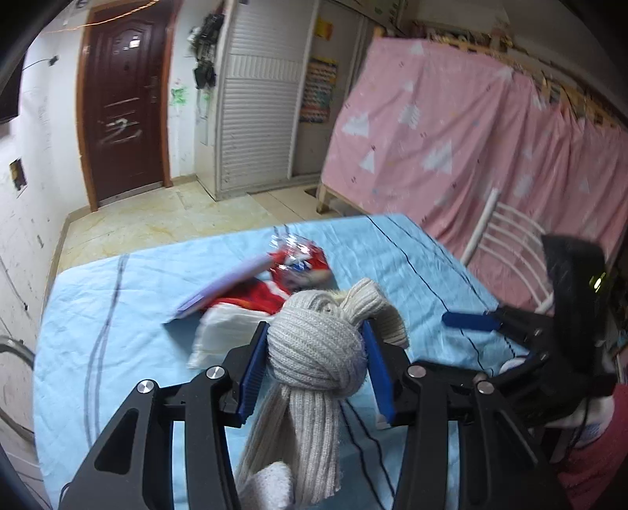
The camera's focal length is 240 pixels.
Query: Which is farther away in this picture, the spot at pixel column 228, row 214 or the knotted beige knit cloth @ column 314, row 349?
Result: The spot at pixel column 228, row 214 is deeper.
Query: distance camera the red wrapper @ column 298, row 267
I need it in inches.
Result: 9.3 inches, roughly.
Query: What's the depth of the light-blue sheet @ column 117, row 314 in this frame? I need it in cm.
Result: That's 17.4 centimetres.
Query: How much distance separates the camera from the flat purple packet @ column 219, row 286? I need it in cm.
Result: Its depth is about 19.5 centimetres.
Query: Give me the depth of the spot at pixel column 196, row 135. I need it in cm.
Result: About 177.8 centimetres from the camera.
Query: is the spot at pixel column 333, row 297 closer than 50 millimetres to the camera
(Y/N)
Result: N.
